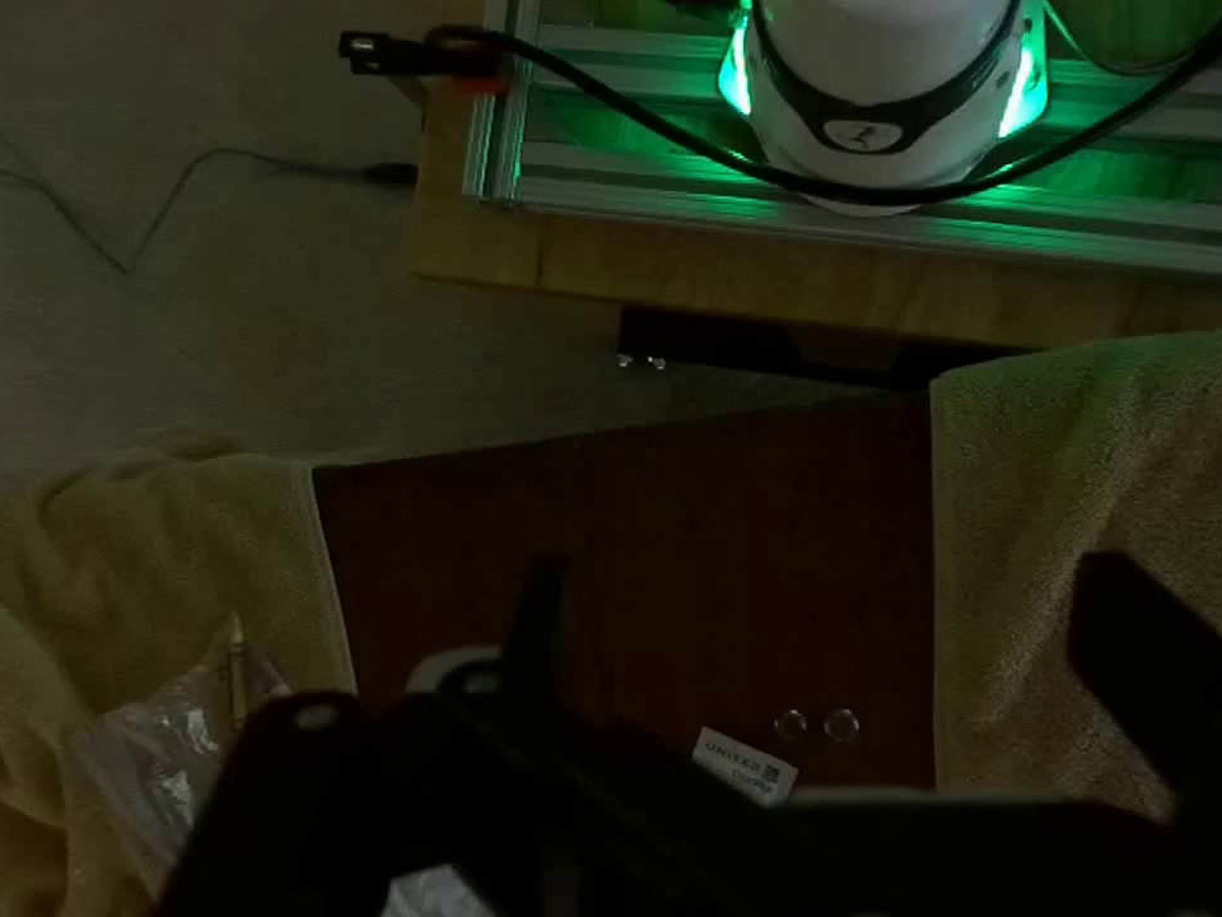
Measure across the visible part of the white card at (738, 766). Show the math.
Physical size ≈ 6.5 cm
Edge pixels: (694, 746), (790, 790)
Apparent size = √((790 − 694)² + (790 − 746)²) = 106 px
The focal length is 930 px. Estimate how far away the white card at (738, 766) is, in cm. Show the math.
Distance = focal length × physical size ÷ apparent size = 930 × 6.5 ÷ 106 = 57.0 cm
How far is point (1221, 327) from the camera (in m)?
0.545
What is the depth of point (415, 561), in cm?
63.2
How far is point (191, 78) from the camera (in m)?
1.545
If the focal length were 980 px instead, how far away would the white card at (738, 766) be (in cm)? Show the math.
Distance = focal length × physical size ÷ apparent size = 980 × 6.5 ÷ 106 = 60.1 cm
